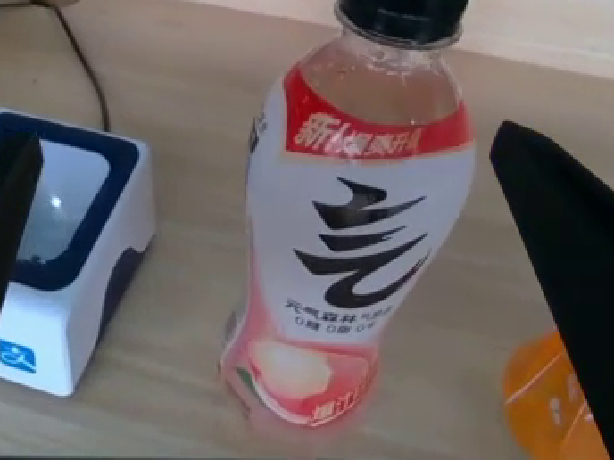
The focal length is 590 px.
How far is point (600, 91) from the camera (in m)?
0.492
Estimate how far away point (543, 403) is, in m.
0.236
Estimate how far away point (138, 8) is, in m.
0.552
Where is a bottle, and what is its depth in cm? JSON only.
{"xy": [363, 156], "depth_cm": 13.8}
